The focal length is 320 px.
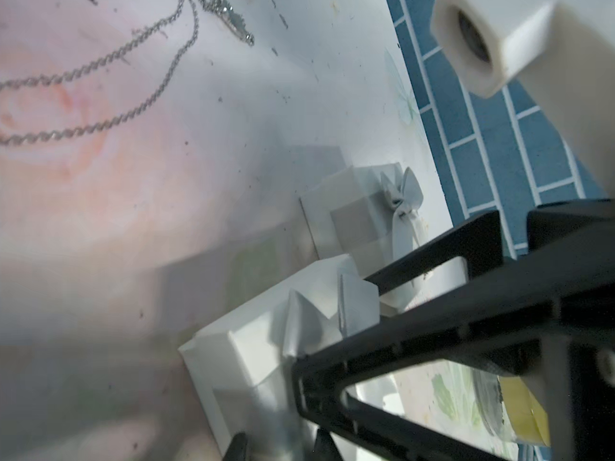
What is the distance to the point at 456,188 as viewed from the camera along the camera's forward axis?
48.4 centimetres

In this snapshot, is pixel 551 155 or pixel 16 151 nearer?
pixel 16 151

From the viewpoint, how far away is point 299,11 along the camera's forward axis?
22.9 centimetres

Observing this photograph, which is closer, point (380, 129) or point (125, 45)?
point (125, 45)

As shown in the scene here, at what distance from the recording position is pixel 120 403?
0.082 meters

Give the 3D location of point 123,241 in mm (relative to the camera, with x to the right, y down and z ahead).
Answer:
(-58, 3, 95)

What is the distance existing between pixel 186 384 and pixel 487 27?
0.126 metres

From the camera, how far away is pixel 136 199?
0.336 feet

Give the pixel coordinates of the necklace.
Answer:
(46, 79)

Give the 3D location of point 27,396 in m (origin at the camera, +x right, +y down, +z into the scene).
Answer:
(-0.067, 0.037, 0.068)

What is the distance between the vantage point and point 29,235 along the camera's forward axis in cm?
7.7

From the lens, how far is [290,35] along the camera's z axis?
21.2 centimetres

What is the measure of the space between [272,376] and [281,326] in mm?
14

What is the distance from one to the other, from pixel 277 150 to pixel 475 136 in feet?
1.264

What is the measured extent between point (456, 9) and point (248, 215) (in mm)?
95

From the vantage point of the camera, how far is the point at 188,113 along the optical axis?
130 mm

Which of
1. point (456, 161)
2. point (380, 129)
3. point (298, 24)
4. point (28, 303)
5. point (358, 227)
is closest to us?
point (28, 303)

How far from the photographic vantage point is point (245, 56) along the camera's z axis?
6.63 inches
